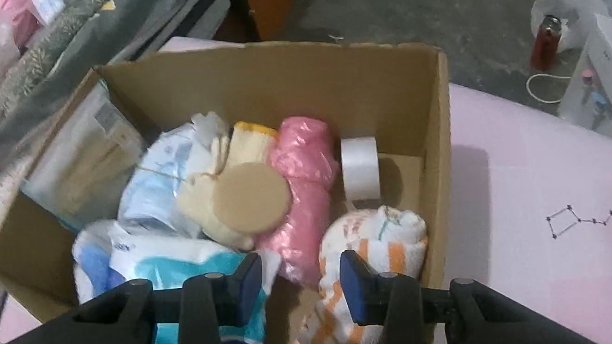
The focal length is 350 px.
If the robot picked up the white tape roll, which way would it have to carry it in the image to reach the cardboard box near [387, 92], down or up?
Answer:
up
Considering the gripper fingers open to 10 millimeters, is the white tape roll narrow enough to fit between them? Write 1 for yes and 0 for no.
Answer:
0
